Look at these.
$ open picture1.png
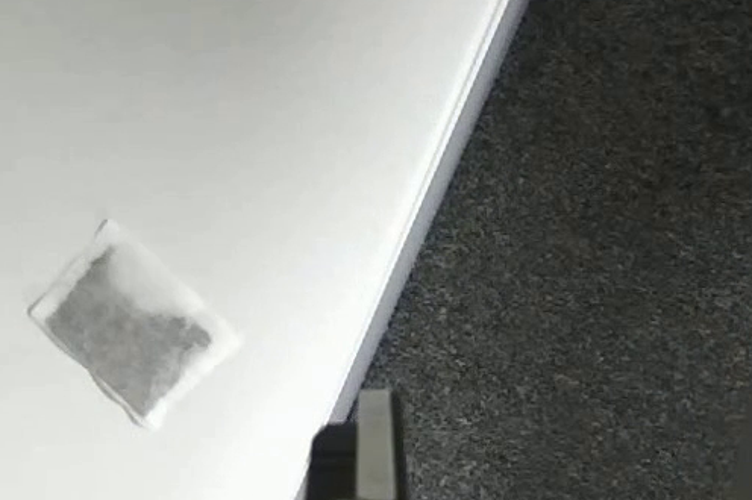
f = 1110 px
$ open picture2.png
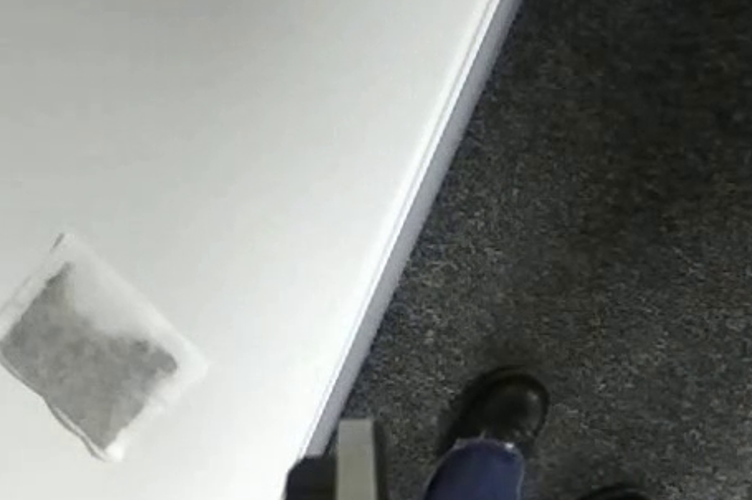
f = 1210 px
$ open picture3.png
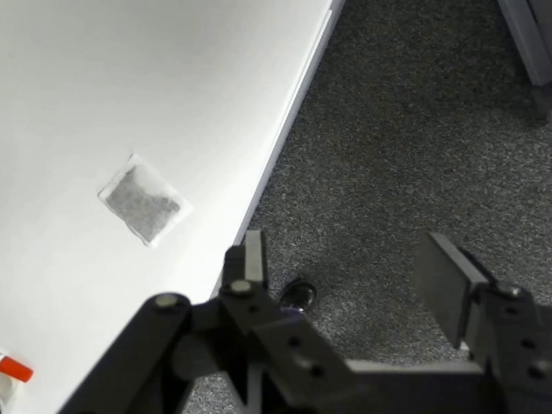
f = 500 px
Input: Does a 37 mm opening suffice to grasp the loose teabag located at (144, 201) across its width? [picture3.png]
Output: No
